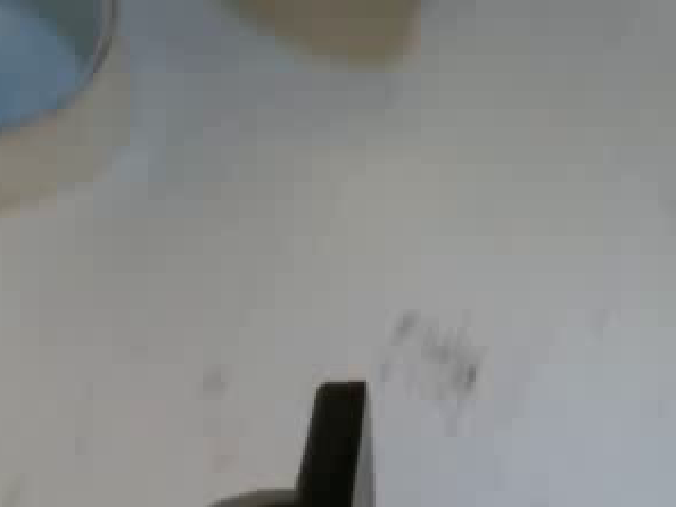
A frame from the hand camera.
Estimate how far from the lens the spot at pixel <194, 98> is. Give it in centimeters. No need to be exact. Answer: 54
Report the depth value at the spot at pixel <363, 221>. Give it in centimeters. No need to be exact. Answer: 52
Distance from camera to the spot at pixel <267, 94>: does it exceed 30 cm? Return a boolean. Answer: True
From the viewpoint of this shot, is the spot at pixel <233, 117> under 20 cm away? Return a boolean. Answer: False
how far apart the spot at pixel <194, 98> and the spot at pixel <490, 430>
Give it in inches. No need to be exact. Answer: 7
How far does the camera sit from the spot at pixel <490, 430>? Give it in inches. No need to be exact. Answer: 20
